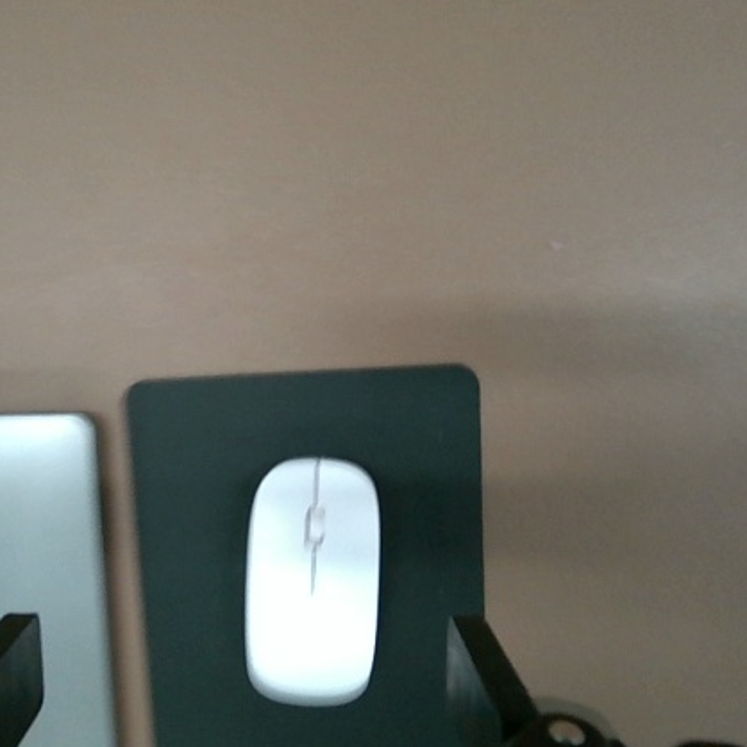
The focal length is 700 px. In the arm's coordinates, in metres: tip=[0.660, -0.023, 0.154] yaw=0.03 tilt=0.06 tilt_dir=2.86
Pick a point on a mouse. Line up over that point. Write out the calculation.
Mouse: at (315, 529)
Where the gripper would land: (284, 506)
Offset right in the image ~ 0.014 m
Offset up in the image ~ -0.010 m
Image right, in the arm's axes = (cos(yaw), sin(yaw)) = (cos(0.03), sin(0.03)) = (1.000, 0.030)
Image up, in the arm's axes = (-sin(yaw), cos(yaw)) = (-0.030, 1.000)
Move = offset right * image right + offset up * image up = 0.014 * (1.000, 0.030) + (-0.010) * (-0.030, 1.000) = (0.014, -0.010) m
New position = tip + move = (0.660, -0.023) + (0.014, -0.010) = (0.674, -0.033) m
Distance to move = sqrt(0.014**2 + (-0.010)**2) = 0.017 m
Already lined up (within 0.02 m)? 0.017 < 0.02, so yes
